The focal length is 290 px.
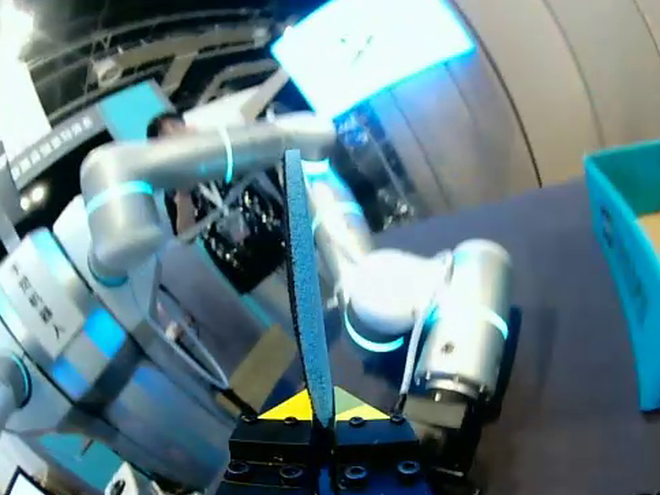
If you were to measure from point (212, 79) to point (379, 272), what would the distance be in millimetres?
6280

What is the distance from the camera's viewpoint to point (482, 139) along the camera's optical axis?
1484 millimetres

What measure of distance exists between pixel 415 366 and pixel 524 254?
1.062 feet

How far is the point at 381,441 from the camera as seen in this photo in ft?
0.222

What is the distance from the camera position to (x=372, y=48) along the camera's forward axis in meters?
1.322

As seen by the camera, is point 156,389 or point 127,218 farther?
point 156,389

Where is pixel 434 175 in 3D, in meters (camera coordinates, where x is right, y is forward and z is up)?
(0.767, 1.992, 0.550)

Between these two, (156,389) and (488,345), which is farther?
(156,389)

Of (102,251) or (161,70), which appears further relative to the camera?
(161,70)

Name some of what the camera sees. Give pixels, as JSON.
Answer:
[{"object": "insole", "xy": [302, 291]}]

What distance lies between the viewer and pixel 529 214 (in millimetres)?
534

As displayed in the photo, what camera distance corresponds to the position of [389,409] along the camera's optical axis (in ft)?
1.177

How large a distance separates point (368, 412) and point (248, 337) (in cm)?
256.4

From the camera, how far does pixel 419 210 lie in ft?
7.291

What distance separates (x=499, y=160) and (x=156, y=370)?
6.446 ft

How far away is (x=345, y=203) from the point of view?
1.682ft

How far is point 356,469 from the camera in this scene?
0.060 meters

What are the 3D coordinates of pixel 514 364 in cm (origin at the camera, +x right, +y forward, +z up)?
(24.7, 29.9, -14.6)
